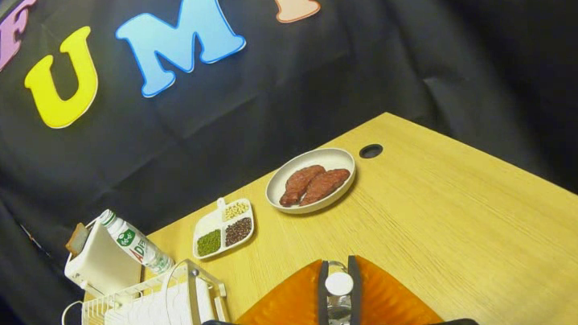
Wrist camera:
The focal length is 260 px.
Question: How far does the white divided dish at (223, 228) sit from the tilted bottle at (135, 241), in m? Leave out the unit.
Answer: 0.188

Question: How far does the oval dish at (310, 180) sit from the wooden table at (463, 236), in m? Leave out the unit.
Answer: 0.310

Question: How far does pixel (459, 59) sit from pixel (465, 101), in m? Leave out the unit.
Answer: 0.175

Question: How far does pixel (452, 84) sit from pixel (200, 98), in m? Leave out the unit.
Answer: 0.833

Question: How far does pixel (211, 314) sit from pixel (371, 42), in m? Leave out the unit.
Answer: 1.000

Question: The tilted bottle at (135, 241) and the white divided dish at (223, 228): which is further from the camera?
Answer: white divided dish

